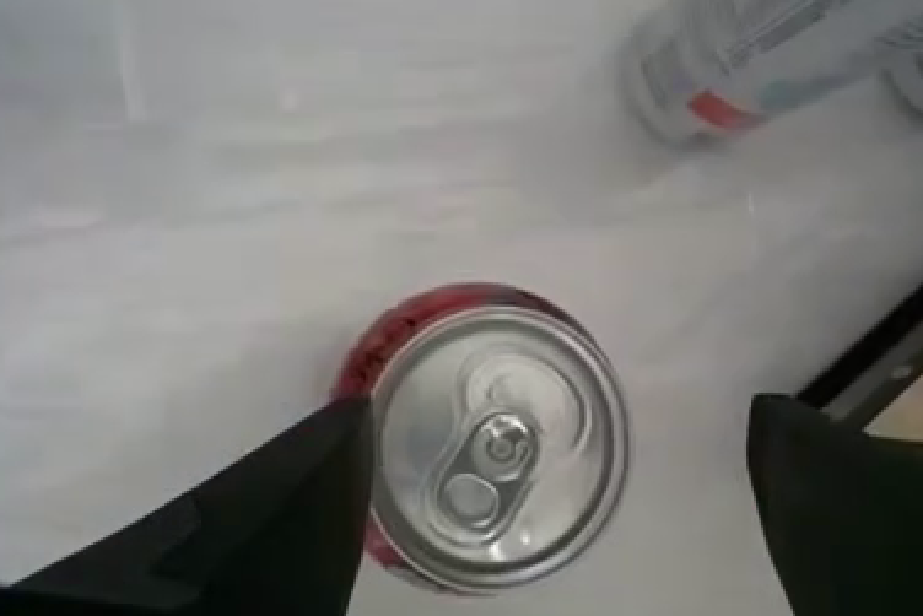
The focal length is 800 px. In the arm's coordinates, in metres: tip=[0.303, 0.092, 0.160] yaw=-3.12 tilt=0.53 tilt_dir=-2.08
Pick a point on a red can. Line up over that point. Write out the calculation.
Red can: pixel (489, 455)
Spot straight below the gripper: (477, 412)
Gap right in the picture ≈ 0.003 m
Gap up in the picture ≈ -0.008 m
Picture right, in the arm's axes = (cos(yaw), sin(yaw)) = (cos(-3.12), sin(-3.12)) = (-1.000, -0.022)
Picture up, in the arm's axes = (-sin(yaw), cos(yaw)) = (0.022, -1.000)
Move = gap right × picture right + gap up × picture up = 0.003 × (-1.000, -0.022) + (-0.008) × (0.022, -1.000) = (-0.003, 0.008) m
Target = tip + move = (0.303, 0.092) + (-0.003, 0.008) = (0.300, 0.100) m
Distance to move = √((-0.003)² + 0.008²) = 0.009 m
Lined up to begin with (within 0.02 m)? 0.009 < 0.02, so yes
